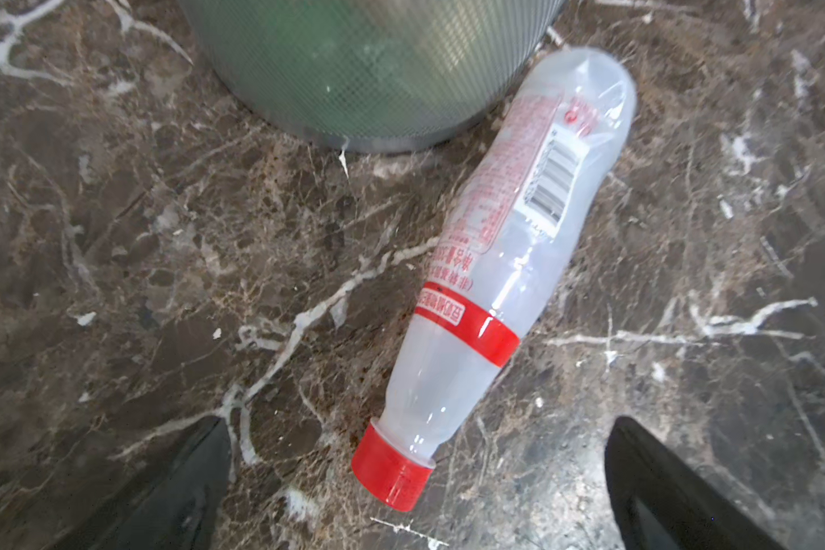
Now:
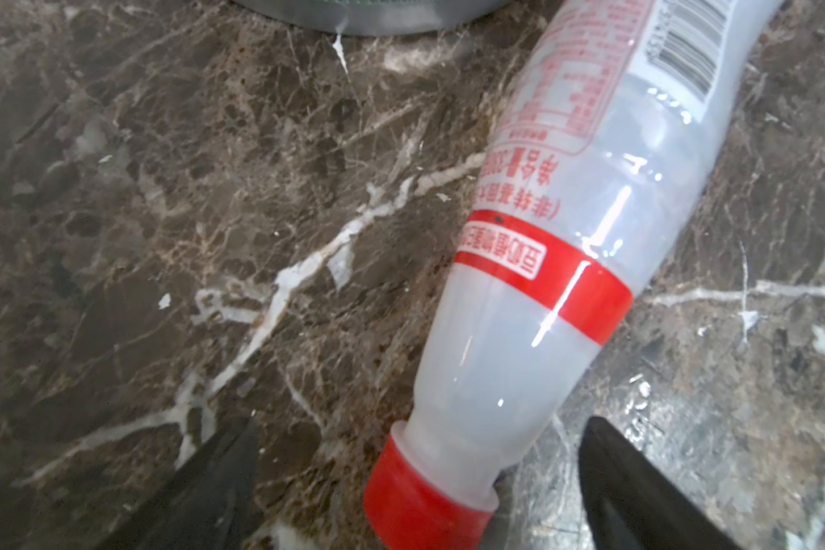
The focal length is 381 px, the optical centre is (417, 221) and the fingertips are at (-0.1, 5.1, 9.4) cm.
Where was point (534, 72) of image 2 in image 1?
[464, 199]
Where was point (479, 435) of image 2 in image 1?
[425, 426]
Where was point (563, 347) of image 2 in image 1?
[478, 371]
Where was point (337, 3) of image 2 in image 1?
[343, 136]
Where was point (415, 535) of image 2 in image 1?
[384, 482]
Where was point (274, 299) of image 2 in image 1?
[293, 334]
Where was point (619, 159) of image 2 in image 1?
[507, 258]
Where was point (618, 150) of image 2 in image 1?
[506, 253]
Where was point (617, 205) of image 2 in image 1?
[507, 284]
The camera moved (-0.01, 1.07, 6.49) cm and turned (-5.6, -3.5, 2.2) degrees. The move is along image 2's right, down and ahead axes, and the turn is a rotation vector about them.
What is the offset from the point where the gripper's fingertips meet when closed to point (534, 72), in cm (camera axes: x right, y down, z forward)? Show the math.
In image 1: (464, 199)
Lens distortion: small, but non-square pixels can throw off triangulation
Depth ≈ 10.3 cm
Right of the camera ≈ 3.2 cm
Down from the camera ≈ -3.8 cm
Offset = (right, down, depth) − fingertips = (3.2, -3.8, 10.3) − (-0.1, 5.1, 9.4) = (3.3, -8.9, 0.9) cm
Between the fingers? no
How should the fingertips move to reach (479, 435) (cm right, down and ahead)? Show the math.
In image 1: (425, 426)
Lens distortion: small, but non-square pixels can throw off triangulation
Depth ≈ 8.7 cm
Right of the camera ≈ 1.4 cm
Down from the camera ≈ 4.6 cm
Offset = (right, down, depth) − fingertips = (1.4, 4.6, 8.7) − (-0.1, 5.1, 9.4) = (1.5, -0.5, -0.7) cm
Between the fingers? yes
